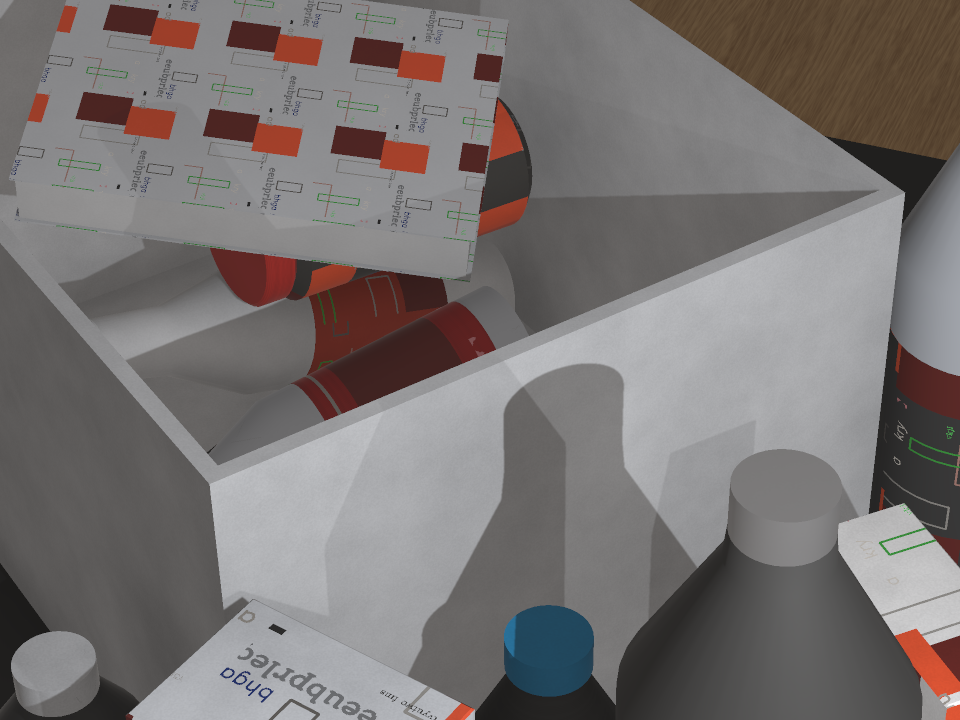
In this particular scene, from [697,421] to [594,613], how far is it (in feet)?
0.294

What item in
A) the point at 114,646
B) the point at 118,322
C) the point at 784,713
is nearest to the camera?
the point at 784,713

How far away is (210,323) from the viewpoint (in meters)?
1.068

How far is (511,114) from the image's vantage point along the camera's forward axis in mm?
1086

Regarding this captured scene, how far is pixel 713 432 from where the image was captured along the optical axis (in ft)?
3.030

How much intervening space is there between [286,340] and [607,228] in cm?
15.7

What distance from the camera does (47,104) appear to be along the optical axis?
1012mm

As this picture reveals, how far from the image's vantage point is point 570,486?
89.2cm

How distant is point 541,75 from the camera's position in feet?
3.626

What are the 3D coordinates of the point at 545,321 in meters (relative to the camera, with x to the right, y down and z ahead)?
(0.033, -0.019, 1.190)

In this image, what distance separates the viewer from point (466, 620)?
35.38 inches

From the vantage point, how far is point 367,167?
1003mm

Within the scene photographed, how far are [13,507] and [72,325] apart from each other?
0.192 meters

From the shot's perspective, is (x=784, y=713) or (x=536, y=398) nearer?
(x=784, y=713)

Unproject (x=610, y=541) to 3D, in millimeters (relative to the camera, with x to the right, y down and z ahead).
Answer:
(50, 70, 923)

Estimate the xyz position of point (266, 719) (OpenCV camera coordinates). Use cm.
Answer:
(-6.9, 11.5, 76.8)

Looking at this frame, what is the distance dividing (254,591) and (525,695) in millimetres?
102

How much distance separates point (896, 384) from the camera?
0.964 m

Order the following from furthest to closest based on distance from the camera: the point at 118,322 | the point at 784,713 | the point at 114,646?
1. the point at 118,322
2. the point at 114,646
3. the point at 784,713

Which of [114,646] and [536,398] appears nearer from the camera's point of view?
[536,398]

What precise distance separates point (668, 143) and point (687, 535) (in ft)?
0.600

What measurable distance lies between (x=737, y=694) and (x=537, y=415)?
224mm
